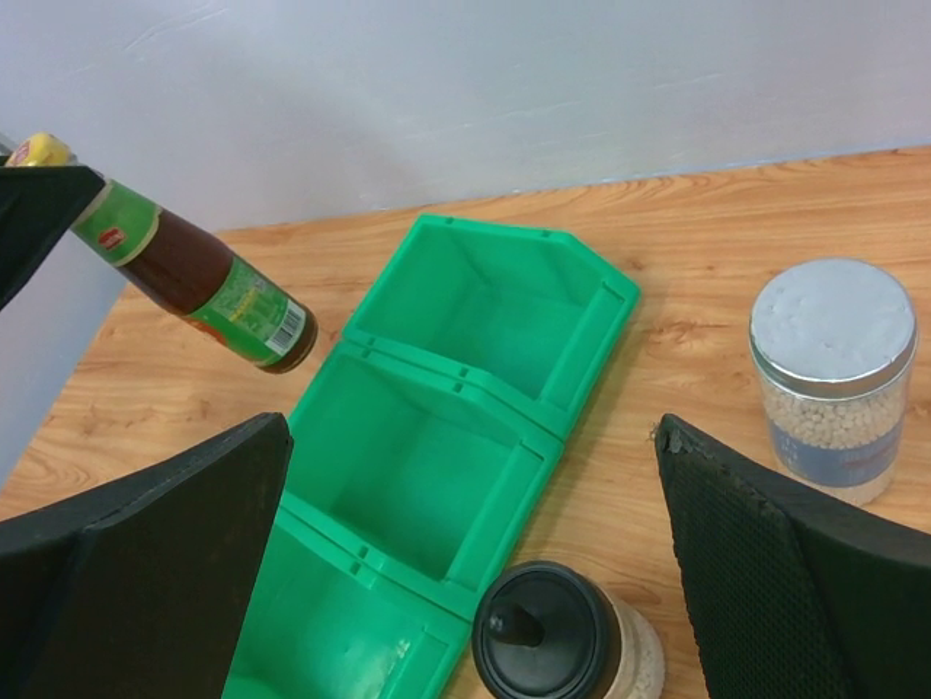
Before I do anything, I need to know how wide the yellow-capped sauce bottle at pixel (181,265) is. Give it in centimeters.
5.0 cm
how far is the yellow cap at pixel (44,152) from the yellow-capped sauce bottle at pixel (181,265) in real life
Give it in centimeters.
8.1 cm
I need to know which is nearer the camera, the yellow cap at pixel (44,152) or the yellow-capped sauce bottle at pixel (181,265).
the yellow cap
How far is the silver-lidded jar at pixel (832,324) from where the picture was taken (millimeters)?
236 mm
